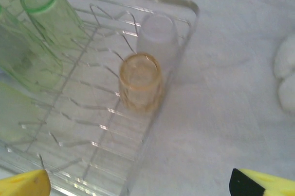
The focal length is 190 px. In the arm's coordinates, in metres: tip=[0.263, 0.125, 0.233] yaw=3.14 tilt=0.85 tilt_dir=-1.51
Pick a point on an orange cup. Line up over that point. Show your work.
Orange cup: pixel (140, 81)
Spot straight below the gripper: (149, 183)
Offset right in the picture ~ -0.007 m
Offset up in the picture ~ 0.121 m
Picture right, in the arm's axes = (cos(yaw), sin(yaw)) = (cos(3.14), sin(3.14)) = (-1.000, 0.002)
Picture up, in the arm's axes = (-sin(yaw), cos(yaw)) = (-0.002, -1.000)
Move = offset right * picture right + offset up * picture up = -0.007 * (-1.000, 0.002) + 0.121 * (-0.002, -1.000) = (0.007, -0.121) m
New position = tip + move = (0.263, 0.125) + (0.007, -0.121) = (0.270, 0.004) m
Length of the move = sqrt(0.007**2 + (-0.121)**2) = 0.121 m
Lined up to begin with (within 0.02 m)? 0.121 >= 0.02, so no
